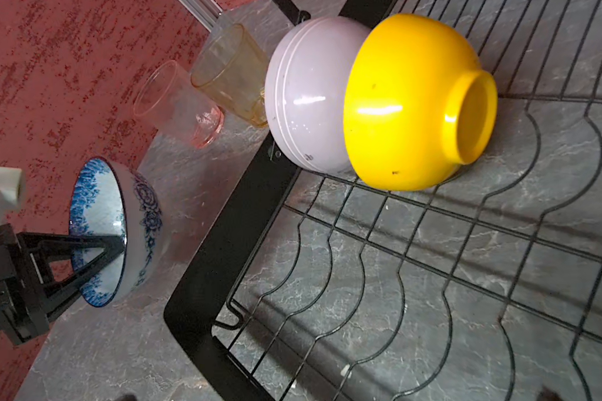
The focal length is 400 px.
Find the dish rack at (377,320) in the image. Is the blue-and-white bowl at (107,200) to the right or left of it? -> Left.
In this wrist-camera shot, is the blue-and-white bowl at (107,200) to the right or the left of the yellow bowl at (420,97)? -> Left.
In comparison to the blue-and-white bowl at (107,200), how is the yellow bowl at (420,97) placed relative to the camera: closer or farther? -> Closer.
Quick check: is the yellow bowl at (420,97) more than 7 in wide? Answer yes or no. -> No.
